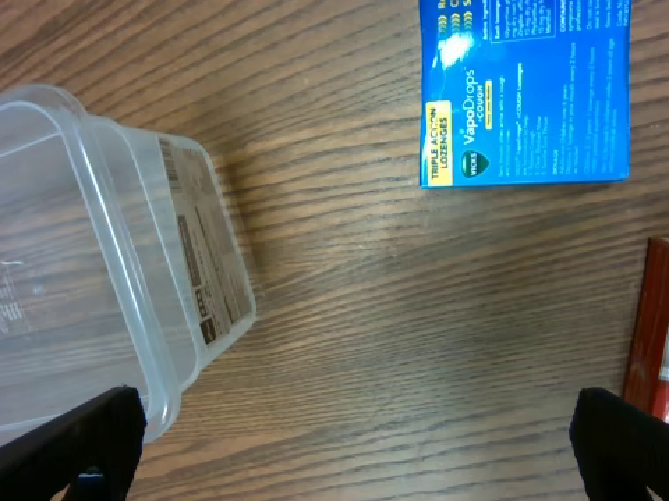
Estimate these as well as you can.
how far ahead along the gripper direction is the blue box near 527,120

I'd say 11.1 centimeters.

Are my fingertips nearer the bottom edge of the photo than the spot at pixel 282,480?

No.

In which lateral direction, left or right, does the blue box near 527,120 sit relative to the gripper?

Right, as far as I can tell.

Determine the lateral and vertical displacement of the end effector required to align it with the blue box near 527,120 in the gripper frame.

The gripper should go 6.9 centimeters to the right and 4.3 centimeters up.

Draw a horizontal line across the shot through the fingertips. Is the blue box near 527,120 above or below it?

In the shot, the blue box near 527,120 is above the fingertips.

